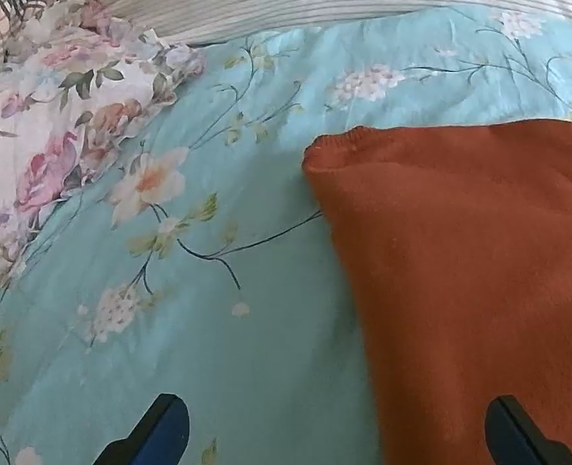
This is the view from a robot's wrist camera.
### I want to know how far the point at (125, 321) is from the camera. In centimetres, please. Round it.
28cm.

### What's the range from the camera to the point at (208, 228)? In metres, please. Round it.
0.32m.

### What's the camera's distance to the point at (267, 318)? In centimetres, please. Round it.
25cm.

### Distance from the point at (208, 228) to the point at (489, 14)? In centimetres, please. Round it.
44cm.

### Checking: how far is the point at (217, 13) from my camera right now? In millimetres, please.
515mm.

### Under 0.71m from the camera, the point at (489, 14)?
Yes.

